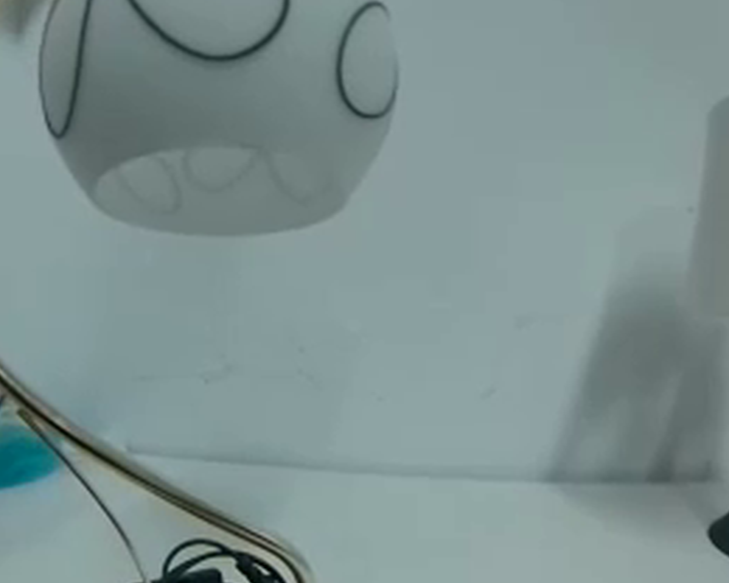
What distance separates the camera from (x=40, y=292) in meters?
0.607

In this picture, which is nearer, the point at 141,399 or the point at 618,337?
the point at 618,337

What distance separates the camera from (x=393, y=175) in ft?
1.706

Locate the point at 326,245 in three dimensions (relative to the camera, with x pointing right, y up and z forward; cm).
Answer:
(-4.5, 5.7, 53.0)

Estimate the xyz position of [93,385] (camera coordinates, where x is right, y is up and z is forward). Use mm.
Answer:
(-438, -139, 584)

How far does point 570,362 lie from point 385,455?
0.245m

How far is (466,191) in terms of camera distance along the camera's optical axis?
0.506 m

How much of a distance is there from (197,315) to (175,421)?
0.167 metres

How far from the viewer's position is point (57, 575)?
0.749 ft

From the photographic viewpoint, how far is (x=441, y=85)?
1.686 ft

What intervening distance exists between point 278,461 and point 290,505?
131 mm

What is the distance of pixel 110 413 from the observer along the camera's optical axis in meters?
0.577

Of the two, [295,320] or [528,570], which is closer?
[528,570]

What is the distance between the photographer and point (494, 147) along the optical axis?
1.649ft

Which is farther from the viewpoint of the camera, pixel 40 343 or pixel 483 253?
pixel 40 343

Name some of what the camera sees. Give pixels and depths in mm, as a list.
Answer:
- globe (217,65): 107 mm

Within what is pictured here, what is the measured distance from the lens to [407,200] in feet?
1.693

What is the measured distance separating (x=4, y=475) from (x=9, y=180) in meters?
0.530
